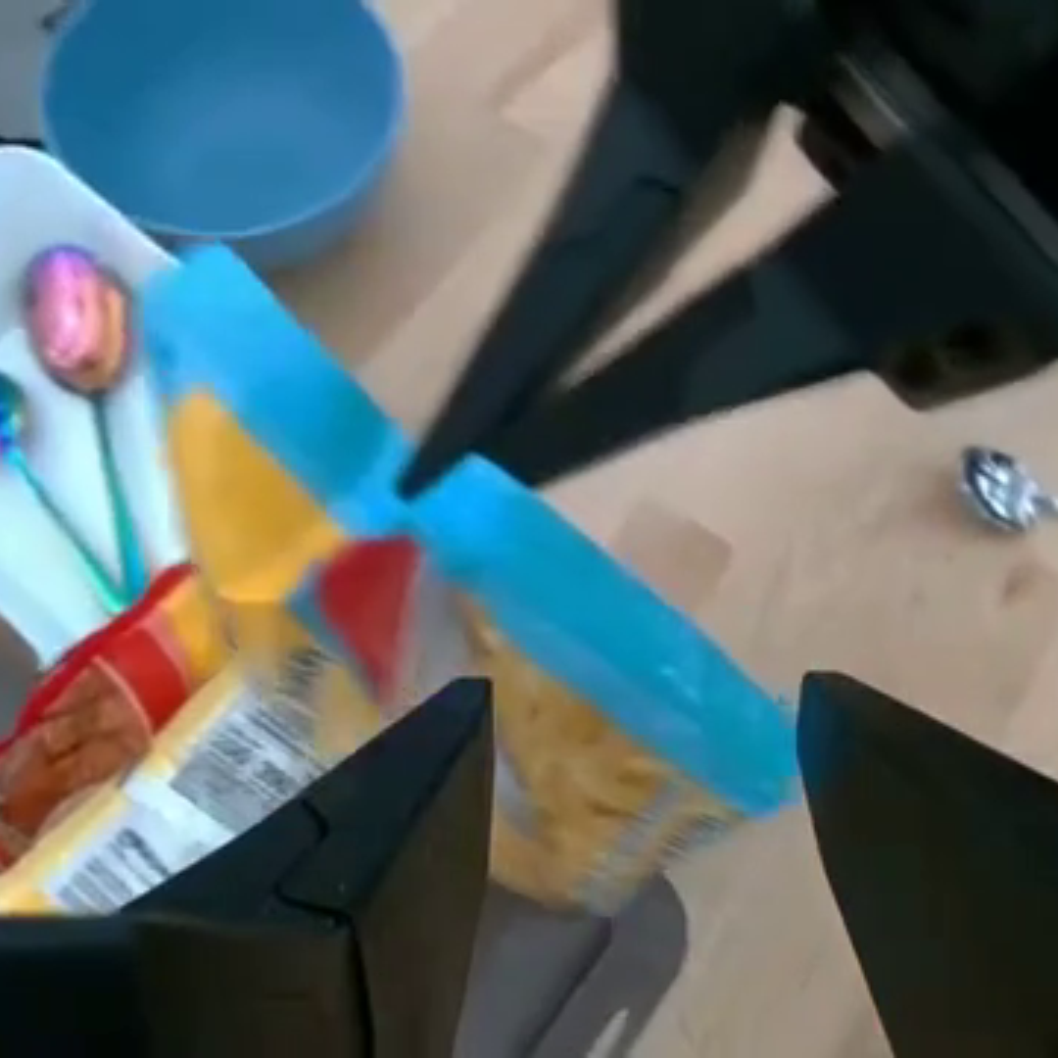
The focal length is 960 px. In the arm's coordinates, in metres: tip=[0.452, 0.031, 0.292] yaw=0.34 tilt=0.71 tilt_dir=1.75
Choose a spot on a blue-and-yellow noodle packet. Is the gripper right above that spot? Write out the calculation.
Blue-and-yellow noodle packet: pixel (645, 739)
Where the gripper would land: (619, 721)
Error right in the picture ≈ 0.003 m
Error up in the picture ≈ -0.002 m
Picture right, in the arm's axes = (cos(yaw), sin(yaw)) = (cos(0.34), sin(0.34)) = (0.943, 0.333)
Picture up, in the arm's axes = (-sin(yaw), cos(yaw)) = (-0.333, 0.943)
Move = error right × picture right + error up × picture up = 0.003 × (0.943, 0.333) + (-0.002) × (-0.333, 0.943) = (0.003, -0.001) m
Goal = tip + move = (0.452, 0.031) + (0.003, -0.001) = (0.455, 0.030) m
Length of the move = √(0.003² + (-0.001)²) = 0.003 m
Lined up (within 0.02 m)? 0.003 < 0.02, so yes
